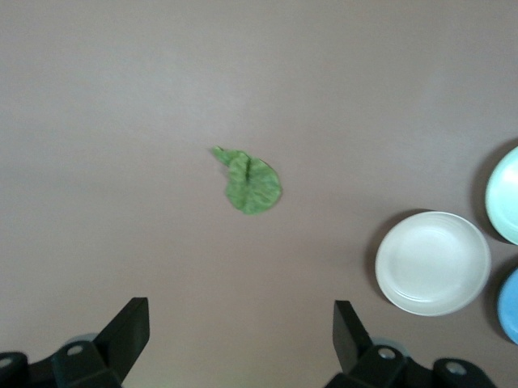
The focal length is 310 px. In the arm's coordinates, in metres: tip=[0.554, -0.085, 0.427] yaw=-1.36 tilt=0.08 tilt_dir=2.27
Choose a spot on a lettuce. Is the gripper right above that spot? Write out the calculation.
Lettuce: at (249, 181)
Spot straight below the gripper: (271, 203)
Offset right in the picture ≈ -0.040 m
Offset up in the picture ≈ 0.040 m
Picture right, in the arm's axes = (cos(yaw), sin(yaw)) = (cos(-1.36), sin(-1.36)) = (0.209, -0.978)
Picture up, in the arm's axes = (-sin(yaw), cos(yaw)) = (0.978, 0.209)
Move = offset right · picture right + offset up · picture up = -0.040 · (0.209, -0.978) + 0.040 · (0.978, 0.209) = (0.031, 0.047) m
New position = tip + move = (0.554, -0.085) + (0.031, 0.047) = (0.585, -0.038) m
Distance to move = √(0.031² + 0.047²) = 0.056 m
Lined up (within 0.02 m)? 0.056 ≥ 0.02, so no
